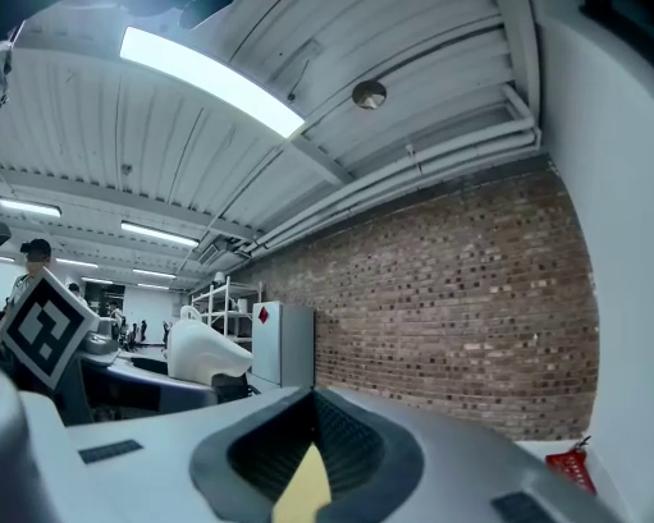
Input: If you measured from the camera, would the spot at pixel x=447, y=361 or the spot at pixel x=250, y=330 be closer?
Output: spot at pixel x=447, y=361
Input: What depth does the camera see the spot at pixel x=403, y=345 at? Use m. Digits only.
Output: 1.49
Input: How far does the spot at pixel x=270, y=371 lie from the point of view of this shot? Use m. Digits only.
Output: 1.65
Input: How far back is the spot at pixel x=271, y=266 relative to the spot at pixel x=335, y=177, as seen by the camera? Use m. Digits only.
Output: 1.18
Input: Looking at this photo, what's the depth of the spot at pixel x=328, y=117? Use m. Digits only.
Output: 1.39
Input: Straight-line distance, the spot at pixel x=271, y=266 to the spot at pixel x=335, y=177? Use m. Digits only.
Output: 1.76
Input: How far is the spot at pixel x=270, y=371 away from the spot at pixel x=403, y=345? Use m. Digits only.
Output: 1.27
